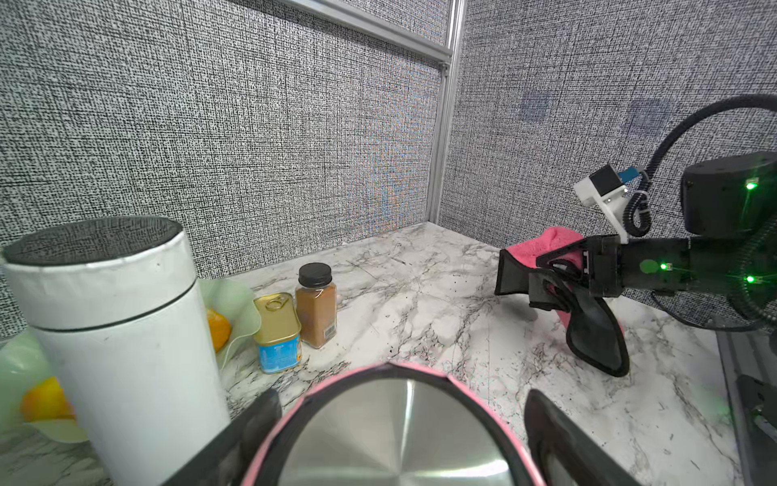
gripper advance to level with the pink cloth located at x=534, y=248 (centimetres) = 30.2
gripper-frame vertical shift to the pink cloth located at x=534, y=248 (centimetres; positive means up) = -9.8
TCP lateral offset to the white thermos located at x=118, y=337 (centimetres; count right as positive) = -13.0
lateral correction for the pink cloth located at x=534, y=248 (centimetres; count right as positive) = 20.7
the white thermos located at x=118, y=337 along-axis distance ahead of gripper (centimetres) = 3.3
